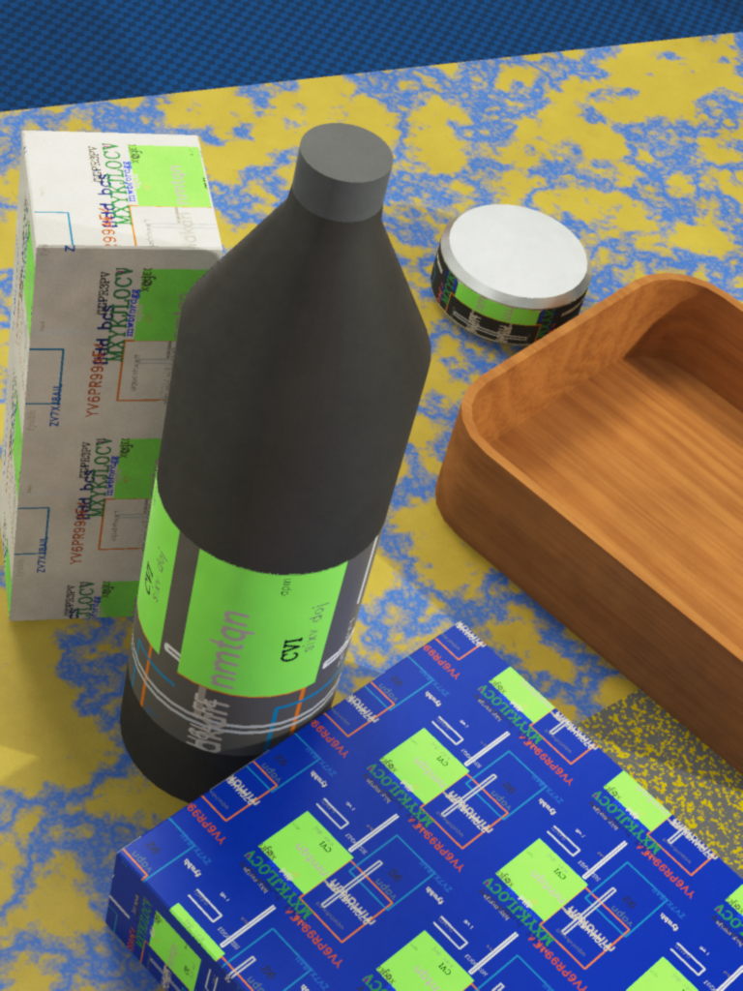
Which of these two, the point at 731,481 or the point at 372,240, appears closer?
the point at 372,240

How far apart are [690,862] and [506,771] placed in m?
0.081

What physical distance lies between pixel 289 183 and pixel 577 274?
181 mm

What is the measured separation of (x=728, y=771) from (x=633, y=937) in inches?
5.88

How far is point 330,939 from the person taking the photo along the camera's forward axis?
69.3 centimetres

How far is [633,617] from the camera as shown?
0.850 meters

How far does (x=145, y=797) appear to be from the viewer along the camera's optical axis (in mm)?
782

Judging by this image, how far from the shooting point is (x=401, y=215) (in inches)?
42.36

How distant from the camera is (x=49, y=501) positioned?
2.544 ft

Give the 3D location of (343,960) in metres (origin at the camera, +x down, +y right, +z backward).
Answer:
(0.171, -0.010, -0.688)

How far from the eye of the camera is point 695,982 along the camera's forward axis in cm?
70.9

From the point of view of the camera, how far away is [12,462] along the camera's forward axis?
2.607ft

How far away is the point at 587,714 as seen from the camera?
85.6 cm

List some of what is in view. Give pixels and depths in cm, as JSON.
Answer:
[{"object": "bottle", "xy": [273, 472], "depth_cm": 63.5}]

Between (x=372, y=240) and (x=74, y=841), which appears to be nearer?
(x=372, y=240)

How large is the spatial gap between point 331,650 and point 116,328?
14.9cm

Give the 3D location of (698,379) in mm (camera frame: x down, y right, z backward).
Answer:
(-63, 178, -1020)

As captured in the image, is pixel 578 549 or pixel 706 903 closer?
pixel 706 903
